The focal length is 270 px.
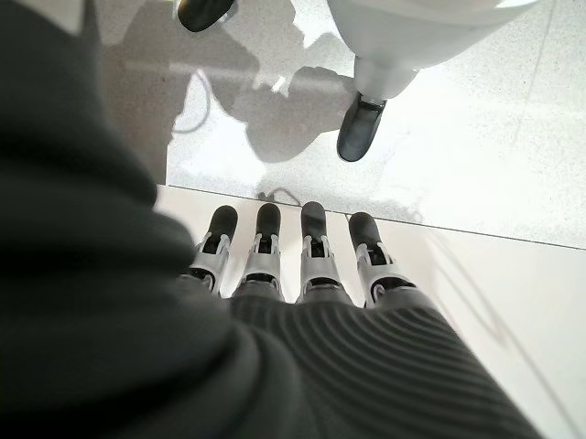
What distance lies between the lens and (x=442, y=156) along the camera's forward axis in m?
0.508

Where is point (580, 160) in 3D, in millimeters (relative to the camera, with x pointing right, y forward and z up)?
(548, 465, 104)

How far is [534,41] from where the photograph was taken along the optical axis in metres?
0.448

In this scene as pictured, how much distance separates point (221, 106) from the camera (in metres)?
0.552

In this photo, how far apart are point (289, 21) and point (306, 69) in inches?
3.31

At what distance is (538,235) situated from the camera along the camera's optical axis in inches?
20.05

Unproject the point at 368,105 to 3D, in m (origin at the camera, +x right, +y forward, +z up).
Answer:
(0.169, 0.468, 0.195)

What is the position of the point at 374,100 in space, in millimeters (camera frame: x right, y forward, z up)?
(165, 432, 189)

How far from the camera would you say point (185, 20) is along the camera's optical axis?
1.619 ft

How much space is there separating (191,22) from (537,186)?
0.690m

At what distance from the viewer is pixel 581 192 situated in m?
0.477

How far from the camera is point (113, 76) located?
571 mm

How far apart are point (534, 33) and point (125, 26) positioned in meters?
0.742

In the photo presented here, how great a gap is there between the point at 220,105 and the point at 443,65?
1.354ft

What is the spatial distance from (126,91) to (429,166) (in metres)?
0.628

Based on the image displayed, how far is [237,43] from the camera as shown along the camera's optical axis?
514 mm

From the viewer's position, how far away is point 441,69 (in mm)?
479

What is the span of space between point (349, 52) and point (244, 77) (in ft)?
0.638
